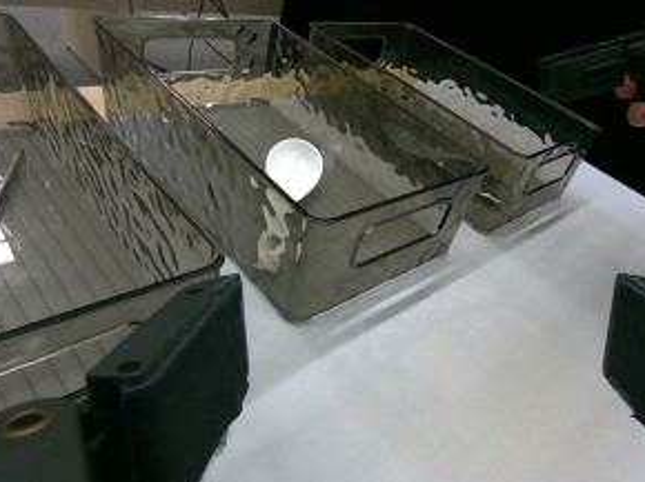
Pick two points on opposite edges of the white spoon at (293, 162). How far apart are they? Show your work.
Physical span: about 4.6 cm
Opposite edges: (275, 144), (316, 185)
Apparent span = sqrt((316 - 275)^2 + (185 - 144)^2) = 58 px
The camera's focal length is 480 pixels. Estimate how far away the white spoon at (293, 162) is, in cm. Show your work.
Distance = focal length * physical span / apparent span = 480 * 4.6 / 58 = 38.1 cm
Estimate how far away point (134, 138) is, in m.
0.350
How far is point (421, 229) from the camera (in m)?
0.374
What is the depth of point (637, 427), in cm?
29.0
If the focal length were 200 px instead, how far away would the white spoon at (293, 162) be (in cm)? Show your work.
Distance = focal length * physical span / apparent span = 200 * 4.6 / 58 = 15.9 cm
